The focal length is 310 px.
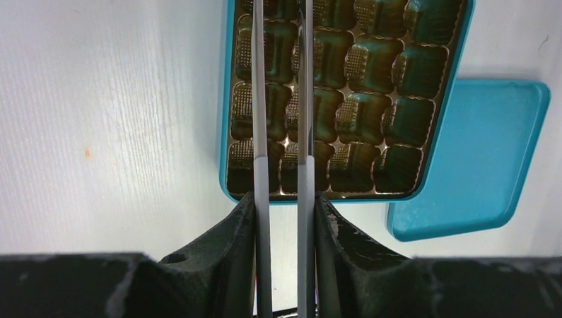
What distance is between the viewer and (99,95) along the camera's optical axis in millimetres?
237

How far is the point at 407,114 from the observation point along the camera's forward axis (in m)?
0.263

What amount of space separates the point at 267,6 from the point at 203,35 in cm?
5.5

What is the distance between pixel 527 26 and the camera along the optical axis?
310 mm

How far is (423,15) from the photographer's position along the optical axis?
0.779 feet

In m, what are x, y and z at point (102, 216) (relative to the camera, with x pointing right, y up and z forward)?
(-0.155, -0.050, 0.268)

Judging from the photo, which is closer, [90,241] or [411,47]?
[411,47]

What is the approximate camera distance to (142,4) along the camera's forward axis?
22.4cm

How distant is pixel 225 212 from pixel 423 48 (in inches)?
8.95

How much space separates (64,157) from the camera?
0.245m

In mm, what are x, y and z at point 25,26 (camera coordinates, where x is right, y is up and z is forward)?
(-174, 91, 213)

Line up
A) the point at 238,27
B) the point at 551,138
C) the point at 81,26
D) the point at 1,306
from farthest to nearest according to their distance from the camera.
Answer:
the point at 551,138, the point at 81,26, the point at 238,27, the point at 1,306

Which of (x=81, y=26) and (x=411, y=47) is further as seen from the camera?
(x=411, y=47)

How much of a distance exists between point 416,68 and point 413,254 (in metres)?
0.240

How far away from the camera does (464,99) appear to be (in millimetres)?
319

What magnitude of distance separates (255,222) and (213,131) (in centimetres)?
17.1

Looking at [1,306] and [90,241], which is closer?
[1,306]

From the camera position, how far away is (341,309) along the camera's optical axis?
0.060 m

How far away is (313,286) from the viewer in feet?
0.376

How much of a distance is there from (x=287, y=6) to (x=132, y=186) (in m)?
0.196

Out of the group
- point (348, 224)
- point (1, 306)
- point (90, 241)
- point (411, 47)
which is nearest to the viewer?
point (1, 306)

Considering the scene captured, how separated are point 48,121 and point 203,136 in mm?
114

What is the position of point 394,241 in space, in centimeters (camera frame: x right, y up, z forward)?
(13.6, -9.9, 36.2)
